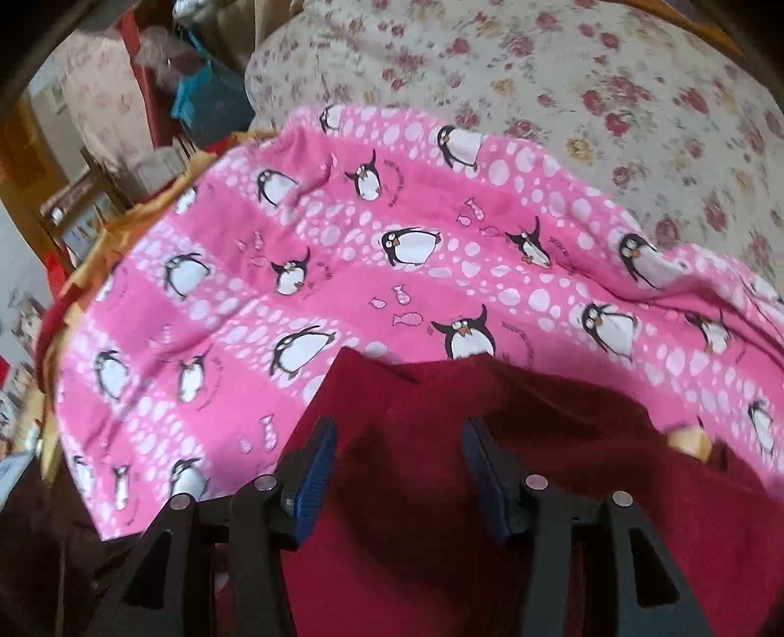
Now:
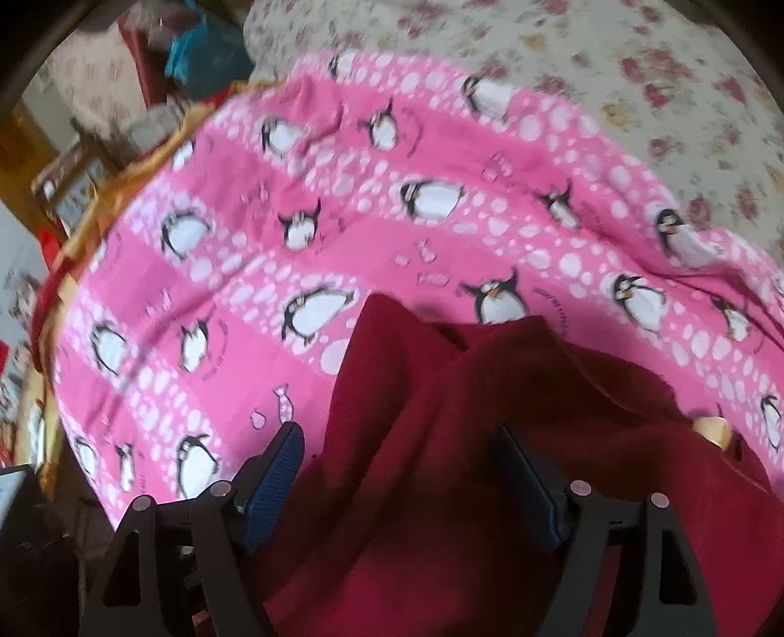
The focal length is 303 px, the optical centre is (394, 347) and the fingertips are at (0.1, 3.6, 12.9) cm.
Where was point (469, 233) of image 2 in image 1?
[443, 276]
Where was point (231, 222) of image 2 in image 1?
[228, 267]
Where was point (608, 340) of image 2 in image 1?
[577, 367]
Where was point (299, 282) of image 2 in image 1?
[288, 324]
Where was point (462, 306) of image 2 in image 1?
[433, 344]
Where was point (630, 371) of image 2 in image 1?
[596, 392]
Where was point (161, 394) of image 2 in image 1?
[159, 422]
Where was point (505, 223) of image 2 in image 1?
[478, 265]
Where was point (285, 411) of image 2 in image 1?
[270, 438]
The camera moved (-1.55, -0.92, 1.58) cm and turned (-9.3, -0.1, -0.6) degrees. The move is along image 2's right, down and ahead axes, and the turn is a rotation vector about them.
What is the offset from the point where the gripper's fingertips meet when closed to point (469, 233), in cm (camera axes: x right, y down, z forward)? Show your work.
In image 1: (443, 276)
Lens distortion: too large to triangulate
Depth by eye ≈ 21.3 cm
Right of the camera ≈ 5.7 cm
Down from the camera ≈ -8.6 cm
Offset = (right, down, depth) − fingertips = (5.7, -8.6, 21.3) − (0.1, 3.6, 12.9) = (5.6, -12.2, 8.4) cm
Between the fingers? no
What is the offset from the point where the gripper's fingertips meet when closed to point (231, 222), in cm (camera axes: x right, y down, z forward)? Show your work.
In image 1: (228, 267)
Lens distortion: too large to triangulate
Depth by eye ≈ 23.8 cm
Right of the camera ≈ -15.4 cm
Down from the camera ≈ -11.8 cm
Offset = (right, down, depth) − fingertips = (-15.4, -11.8, 23.8) − (0.1, 3.6, 12.9) = (-15.5, -15.4, 10.9) cm
Between the fingers? no
